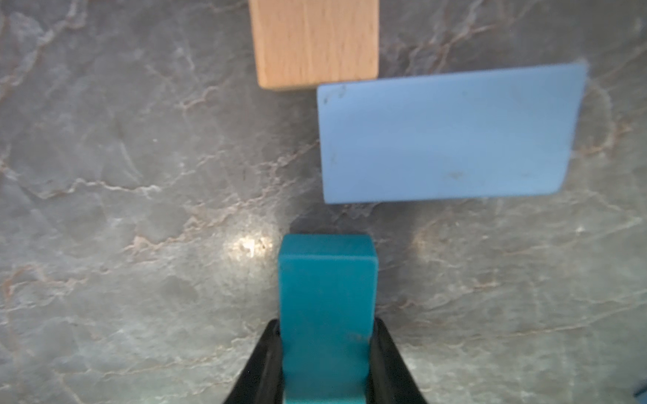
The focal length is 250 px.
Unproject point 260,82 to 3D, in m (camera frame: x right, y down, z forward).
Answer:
(-0.016, -0.028, 0.061)

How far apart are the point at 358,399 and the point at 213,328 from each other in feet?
0.203

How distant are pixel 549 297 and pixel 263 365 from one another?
100mm

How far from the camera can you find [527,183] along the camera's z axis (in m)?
0.063

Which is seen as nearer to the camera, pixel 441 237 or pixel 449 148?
pixel 449 148

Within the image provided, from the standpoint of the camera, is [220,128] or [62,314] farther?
[62,314]

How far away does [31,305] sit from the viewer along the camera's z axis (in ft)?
0.348

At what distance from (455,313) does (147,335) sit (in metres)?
0.127

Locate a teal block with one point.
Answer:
(328,286)

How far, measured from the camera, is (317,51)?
0.188ft

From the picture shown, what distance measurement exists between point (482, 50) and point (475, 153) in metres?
0.029

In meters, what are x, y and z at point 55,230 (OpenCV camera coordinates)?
(-0.102, 0.010, 0.094)

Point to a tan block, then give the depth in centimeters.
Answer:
(314, 32), 5.6 centimeters

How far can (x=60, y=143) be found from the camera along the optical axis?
0.273 feet

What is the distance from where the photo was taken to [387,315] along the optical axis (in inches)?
3.81

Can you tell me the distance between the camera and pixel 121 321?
106 mm

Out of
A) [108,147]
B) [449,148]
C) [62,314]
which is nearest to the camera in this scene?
[449,148]

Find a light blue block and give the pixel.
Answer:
(444, 133)

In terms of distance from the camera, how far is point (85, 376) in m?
0.118

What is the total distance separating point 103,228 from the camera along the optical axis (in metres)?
0.092
